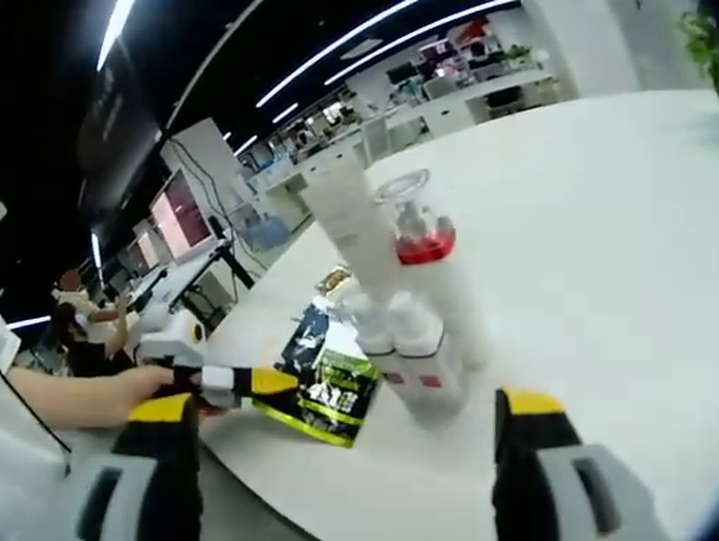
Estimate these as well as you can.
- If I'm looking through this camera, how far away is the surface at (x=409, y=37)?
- 391.3 centimetres
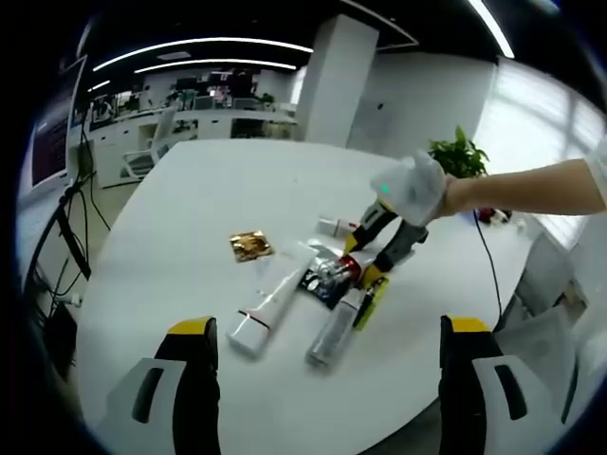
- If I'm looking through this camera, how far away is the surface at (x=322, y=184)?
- 60.0 centimetres
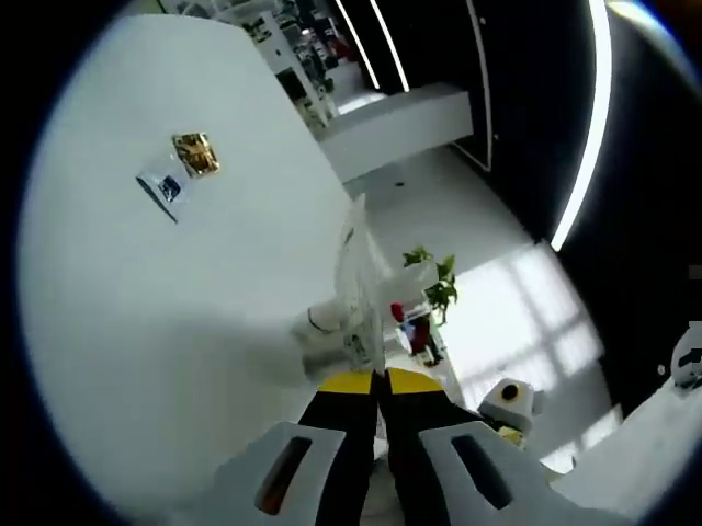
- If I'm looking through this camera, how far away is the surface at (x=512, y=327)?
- 212.6 centimetres
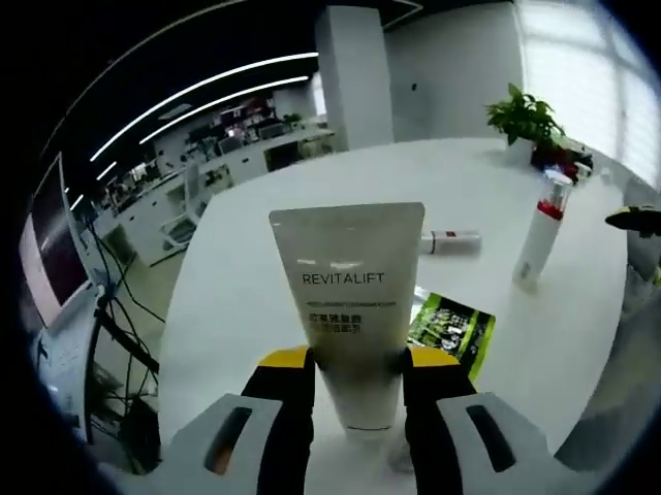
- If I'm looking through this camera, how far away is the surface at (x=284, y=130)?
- 299.5 centimetres
